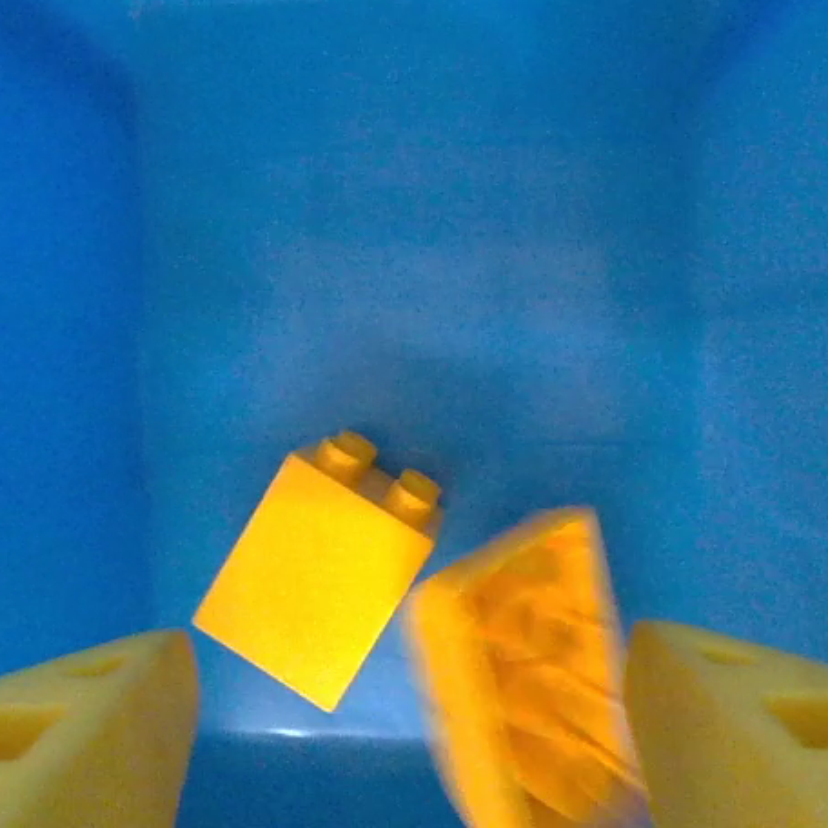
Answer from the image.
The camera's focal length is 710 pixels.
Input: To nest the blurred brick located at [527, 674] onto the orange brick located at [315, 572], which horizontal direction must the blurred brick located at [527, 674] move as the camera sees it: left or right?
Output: left
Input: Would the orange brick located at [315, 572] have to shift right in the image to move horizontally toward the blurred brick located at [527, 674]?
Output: yes
